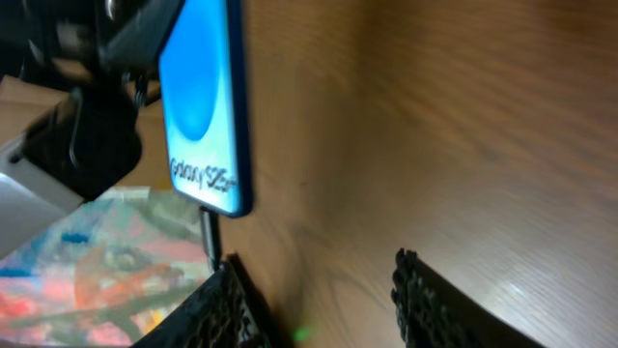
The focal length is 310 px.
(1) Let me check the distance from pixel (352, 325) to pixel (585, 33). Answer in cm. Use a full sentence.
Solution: Taking depth into account, pixel (352, 325) and pixel (585, 33) are 33.7cm apart.
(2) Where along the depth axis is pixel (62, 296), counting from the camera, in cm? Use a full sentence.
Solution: Pixel (62, 296) appears at a camera distance of 88.0cm.
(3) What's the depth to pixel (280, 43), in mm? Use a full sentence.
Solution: In camera coordinates, pixel (280, 43) has a depth of 506mm.
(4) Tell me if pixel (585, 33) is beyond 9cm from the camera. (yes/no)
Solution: Yes
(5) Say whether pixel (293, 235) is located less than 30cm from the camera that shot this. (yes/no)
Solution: No
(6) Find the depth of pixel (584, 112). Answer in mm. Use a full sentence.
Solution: In this image, the depth of pixel (584, 112) is roughly 200mm.
